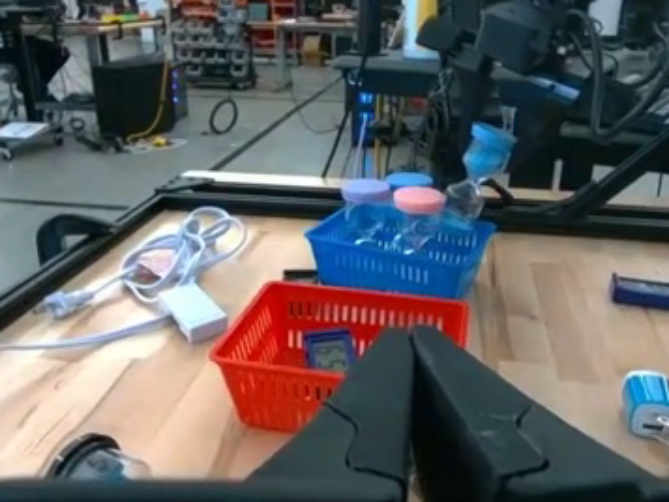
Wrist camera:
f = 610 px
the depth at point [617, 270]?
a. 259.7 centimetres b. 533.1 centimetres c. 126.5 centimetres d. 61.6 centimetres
d
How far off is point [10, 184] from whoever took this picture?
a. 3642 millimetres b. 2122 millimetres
a
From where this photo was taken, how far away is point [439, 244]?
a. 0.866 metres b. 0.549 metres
b
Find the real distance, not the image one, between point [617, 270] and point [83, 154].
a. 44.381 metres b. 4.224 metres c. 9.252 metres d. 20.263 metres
b
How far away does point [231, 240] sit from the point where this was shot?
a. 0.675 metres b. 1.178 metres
a
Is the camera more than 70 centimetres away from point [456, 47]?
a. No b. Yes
a
